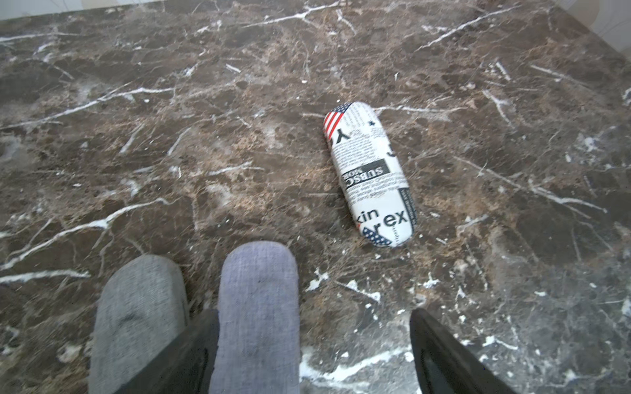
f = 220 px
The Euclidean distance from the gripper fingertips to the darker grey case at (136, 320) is 14.6 cm.
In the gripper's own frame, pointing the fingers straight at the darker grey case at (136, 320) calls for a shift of 12.7 cm left and 5.8 cm down.
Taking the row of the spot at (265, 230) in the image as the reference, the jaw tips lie below it.
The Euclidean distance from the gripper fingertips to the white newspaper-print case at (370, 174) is 14.9 cm.
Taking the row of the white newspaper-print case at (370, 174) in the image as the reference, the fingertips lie below it.
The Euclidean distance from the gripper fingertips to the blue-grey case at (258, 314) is 8.3 cm.
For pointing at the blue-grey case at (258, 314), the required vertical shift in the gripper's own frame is down.
